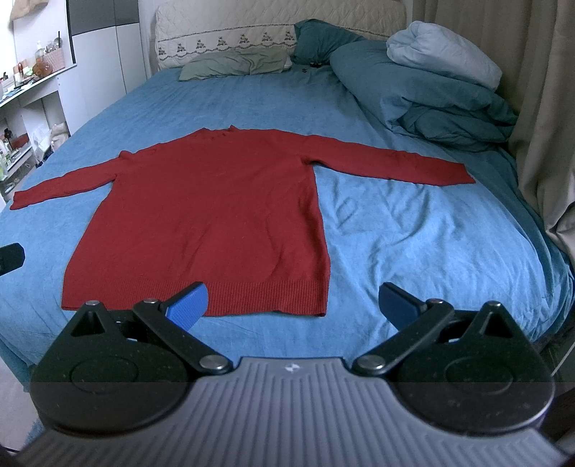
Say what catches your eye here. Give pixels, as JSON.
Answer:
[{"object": "curtain", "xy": [546, 108]}]

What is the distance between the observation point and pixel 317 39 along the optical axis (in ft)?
4.506

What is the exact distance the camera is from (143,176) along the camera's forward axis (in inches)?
21.85

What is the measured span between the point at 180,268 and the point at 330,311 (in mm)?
225

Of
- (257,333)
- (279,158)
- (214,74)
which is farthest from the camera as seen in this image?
(214,74)

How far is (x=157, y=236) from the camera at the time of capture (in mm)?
416

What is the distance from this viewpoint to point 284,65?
134.0 centimetres

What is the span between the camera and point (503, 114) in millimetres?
610

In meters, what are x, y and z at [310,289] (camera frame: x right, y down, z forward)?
(0.023, 0.077, 0.350)

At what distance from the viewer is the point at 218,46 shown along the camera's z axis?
4.778 ft

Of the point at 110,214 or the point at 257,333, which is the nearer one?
the point at 257,333

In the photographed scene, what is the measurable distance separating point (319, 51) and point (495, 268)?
62.99 inches

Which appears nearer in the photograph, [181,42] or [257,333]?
[257,333]

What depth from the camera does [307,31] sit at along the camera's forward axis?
1.367 metres

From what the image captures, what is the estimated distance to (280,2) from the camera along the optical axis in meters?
1.316

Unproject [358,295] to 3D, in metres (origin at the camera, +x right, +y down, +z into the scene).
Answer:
(0.087, 0.086, 0.344)

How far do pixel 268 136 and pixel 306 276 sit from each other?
453mm

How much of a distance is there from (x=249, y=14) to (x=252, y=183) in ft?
5.295
